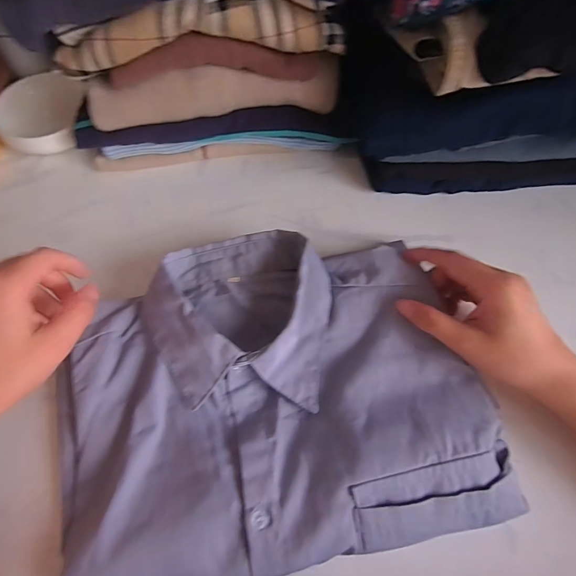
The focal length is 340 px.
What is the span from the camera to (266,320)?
0.29m

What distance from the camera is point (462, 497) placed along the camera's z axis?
24.0 cm

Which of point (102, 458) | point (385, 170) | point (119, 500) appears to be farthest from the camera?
point (385, 170)

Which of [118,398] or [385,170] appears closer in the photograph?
[118,398]

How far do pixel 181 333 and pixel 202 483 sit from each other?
0.354 ft

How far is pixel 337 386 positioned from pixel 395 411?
1.81 inches

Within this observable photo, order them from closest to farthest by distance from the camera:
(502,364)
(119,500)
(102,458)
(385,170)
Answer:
(119,500) < (102,458) < (502,364) < (385,170)

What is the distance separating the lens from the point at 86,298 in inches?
9.06

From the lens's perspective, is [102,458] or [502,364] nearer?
[102,458]

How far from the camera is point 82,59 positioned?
0.957ft

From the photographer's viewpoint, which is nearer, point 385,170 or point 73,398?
point 73,398

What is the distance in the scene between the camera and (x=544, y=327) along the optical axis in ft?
0.89

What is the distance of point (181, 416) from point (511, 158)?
0.39 m

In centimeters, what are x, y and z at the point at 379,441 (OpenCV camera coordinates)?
(6.4, 11.2, 24.8)

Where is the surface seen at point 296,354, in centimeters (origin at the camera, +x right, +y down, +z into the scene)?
(0.5, 5.7, 28.4)

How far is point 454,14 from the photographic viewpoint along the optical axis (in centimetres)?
28.2

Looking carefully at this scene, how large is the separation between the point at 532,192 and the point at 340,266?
0.25 m

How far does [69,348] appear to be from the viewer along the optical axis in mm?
206

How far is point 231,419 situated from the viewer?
260mm

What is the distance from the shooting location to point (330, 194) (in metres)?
0.39

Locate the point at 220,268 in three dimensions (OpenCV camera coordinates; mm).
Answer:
(-65, -17, 312)

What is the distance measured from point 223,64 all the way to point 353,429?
33.4 cm

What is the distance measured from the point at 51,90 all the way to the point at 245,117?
0.903 feet
